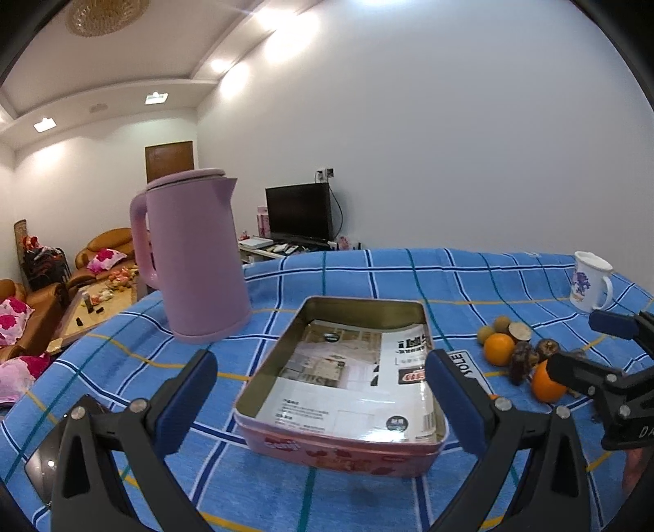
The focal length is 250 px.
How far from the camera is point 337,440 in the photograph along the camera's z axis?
129mm

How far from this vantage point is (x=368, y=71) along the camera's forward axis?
4.194ft

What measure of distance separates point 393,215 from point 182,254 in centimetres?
149.8

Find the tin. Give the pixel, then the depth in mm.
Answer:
(282, 368), 253 mm

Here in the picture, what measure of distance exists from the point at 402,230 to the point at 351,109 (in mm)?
960

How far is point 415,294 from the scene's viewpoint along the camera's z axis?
0.37m

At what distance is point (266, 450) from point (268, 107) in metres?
2.73

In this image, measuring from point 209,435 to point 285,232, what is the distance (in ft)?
6.92

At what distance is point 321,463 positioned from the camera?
144mm

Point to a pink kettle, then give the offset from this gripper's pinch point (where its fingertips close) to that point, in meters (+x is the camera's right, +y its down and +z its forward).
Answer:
(192, 254), offset (-0.159, -0.067, 0.152)

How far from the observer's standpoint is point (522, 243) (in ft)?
3.34

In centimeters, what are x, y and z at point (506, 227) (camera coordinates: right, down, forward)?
(101.7, -28.5, 106.5)

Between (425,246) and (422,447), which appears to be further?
(425,246)

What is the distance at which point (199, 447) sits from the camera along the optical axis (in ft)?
0.51

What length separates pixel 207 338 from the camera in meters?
0.31

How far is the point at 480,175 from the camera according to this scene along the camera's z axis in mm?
1084

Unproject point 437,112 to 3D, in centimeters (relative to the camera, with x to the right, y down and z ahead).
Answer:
(69.1, -98.7, 111.0)

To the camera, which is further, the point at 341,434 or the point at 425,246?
the point at 425,246

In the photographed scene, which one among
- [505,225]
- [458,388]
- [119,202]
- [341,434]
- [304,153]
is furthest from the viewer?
[119,202]
